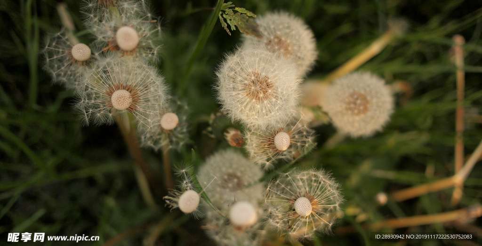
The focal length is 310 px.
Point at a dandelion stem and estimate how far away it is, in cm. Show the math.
Position in the image: (459, 113)
Edge pixels: (456, 203), (460, 36)
Size in the image = sqrt((460 - 456)^2 + (203 - 36)^2) = 167 px
True size: about 9.5 cm
Distance from the camera = focal length * true size / size in the image = 310 * 9.5 / 167 = 17.6 cm
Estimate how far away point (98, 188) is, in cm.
16.7
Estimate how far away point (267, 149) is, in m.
0.105
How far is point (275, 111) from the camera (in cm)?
10.3
